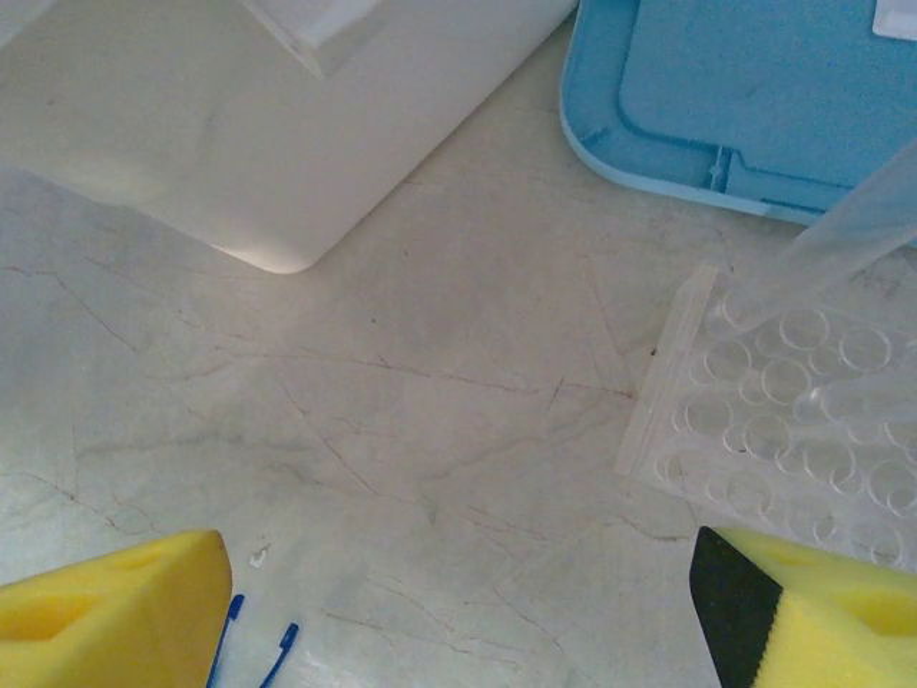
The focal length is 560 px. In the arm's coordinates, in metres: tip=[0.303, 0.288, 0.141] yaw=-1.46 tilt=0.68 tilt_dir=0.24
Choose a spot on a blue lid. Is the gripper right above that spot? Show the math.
Blue lid: at (760, 108)
Going straight down, the gripper lands at: (495, 507)
Error right in the image ≈ 0.111 m
Error up in the image ≈ 0.153 m
Image right, in the arm's axes = (cos(yaw), sin(yaw)) = (cos(-1.46), sin(-1.46)) = (0.111, -0.994)
Image up, in the arm's axes = (-sin(yaw), cos(yaw)) = (0.994, 0.111)
Move = error right × image right + error up × image up = 0.111 × (0.111, -0.994) + 0.153 × (0.994, 0.111) = (0.164, -0.093) m
New position = tip + move = (0.303, 0.288) + (0.164, -0.093) = (0.467, 0.195) m
Length of the move = √(0.164² + (-0.093)²) = 0.189 m
Lined up (within 0.02 m)? 0.189 ≥ 0.02, so no
